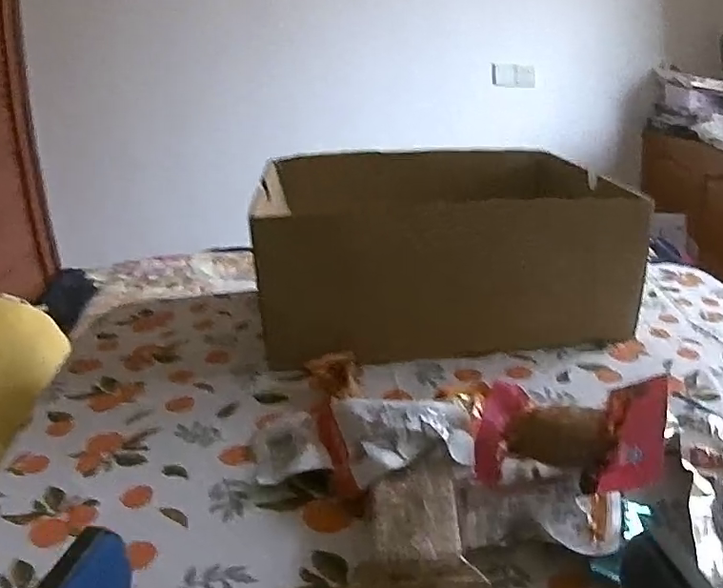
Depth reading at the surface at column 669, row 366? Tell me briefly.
About 16.5 in.
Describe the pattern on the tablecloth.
It has orange fruits with green and grey leaves on a white background.
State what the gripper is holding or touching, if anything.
Nothing that can be clearly seen
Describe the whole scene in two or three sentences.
An open cardboard box stands on a table covered with a fruit-patterned cloth, in front of a pale wall. A pile of crumpled, shiny wrappers and packets lies in front of the box. Part of something yellow shows at the left, and a wooden cabinet with things piled on it stands at the right.
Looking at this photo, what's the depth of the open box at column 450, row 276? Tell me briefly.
Somewhere near 16.4 in.
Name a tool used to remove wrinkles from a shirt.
An iron
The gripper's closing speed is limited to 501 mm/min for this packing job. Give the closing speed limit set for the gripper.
501 mm/min
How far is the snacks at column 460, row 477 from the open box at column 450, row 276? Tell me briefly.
~6.5 in
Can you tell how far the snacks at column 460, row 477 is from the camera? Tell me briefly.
It's 11.6 in away.
